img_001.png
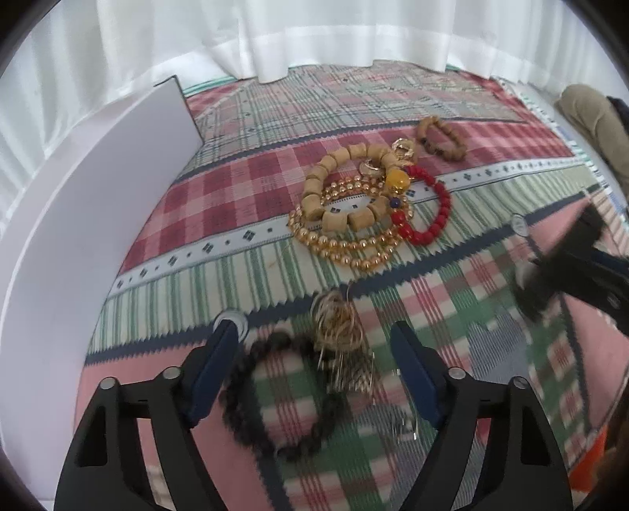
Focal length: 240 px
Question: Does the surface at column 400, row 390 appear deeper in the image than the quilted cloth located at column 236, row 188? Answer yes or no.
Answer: No.

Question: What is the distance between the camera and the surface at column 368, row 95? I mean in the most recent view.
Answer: I'd say 10.6 inches.

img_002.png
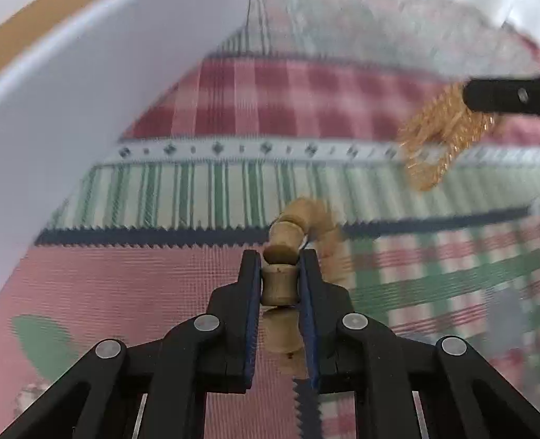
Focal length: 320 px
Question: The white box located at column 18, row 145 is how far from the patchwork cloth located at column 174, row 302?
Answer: roughly 4.7 inches

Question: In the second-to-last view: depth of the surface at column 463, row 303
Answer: Roughly 5.3 inches.

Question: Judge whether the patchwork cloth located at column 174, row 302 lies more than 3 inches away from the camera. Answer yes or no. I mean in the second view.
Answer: Yes.

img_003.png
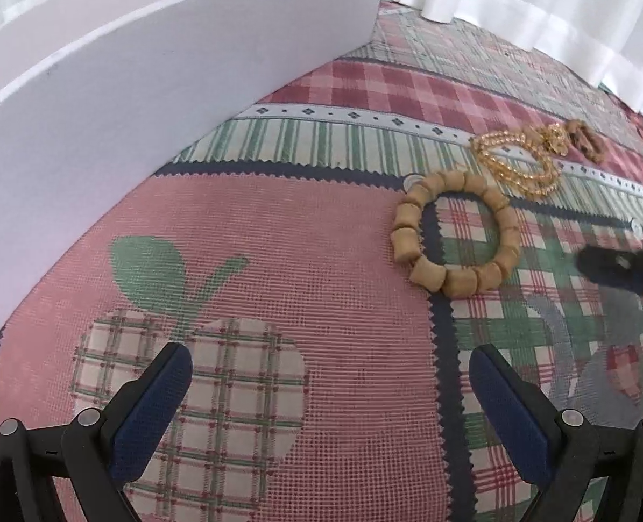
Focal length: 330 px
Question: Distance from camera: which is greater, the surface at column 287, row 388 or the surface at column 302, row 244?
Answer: That would be the surface at column 302, row 244.

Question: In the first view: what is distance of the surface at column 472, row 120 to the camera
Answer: It's about 9.3 inches away.

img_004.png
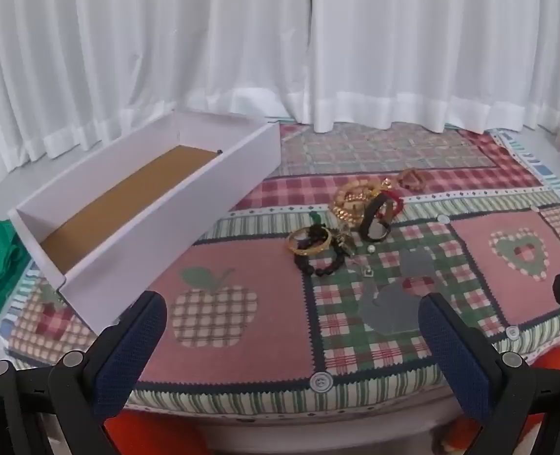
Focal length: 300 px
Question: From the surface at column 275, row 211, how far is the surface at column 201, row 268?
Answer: It comes to 6.3 inches.

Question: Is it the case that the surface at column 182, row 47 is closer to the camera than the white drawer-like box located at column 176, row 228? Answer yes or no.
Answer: No.

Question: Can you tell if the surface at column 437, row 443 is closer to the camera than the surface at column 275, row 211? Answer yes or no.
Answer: No.

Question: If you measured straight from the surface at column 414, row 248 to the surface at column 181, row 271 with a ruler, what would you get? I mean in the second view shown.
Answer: About 5.9 inches apart.

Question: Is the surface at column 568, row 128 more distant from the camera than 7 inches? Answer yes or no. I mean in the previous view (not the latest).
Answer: Yes.

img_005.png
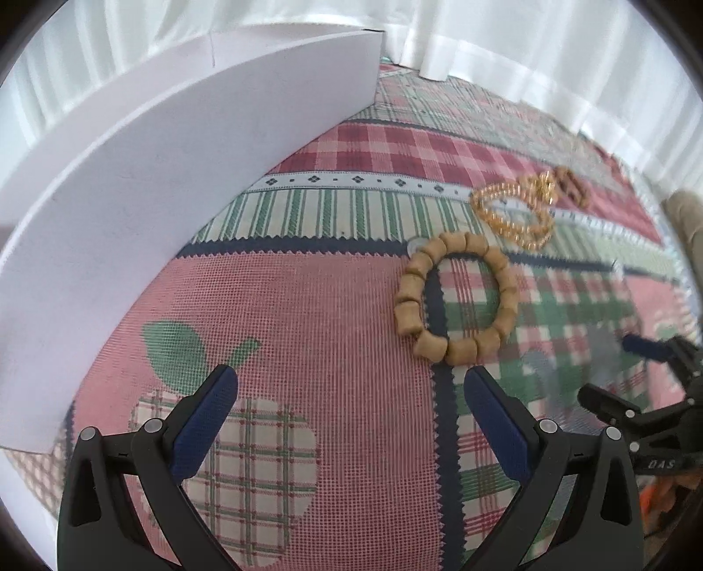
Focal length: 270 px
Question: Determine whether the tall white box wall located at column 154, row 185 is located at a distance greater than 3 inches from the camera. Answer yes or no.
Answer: Yes.

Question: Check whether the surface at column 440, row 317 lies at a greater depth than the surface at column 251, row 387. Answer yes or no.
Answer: Yes.

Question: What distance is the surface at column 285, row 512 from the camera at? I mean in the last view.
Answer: I'd estimate 3.7 inches.

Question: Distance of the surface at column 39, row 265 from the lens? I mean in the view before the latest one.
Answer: Somewhere near 11.2 inches.

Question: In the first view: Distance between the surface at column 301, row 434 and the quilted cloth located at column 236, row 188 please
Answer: I get 7.6 inches.

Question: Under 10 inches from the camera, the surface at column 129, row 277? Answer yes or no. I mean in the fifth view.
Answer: Yes.

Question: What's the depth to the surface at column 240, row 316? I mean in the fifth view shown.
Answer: The camera is 5.5 inches from the surface at column 240, row 316.

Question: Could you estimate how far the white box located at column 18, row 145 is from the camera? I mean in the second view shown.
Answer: It's 4.9 inches away.

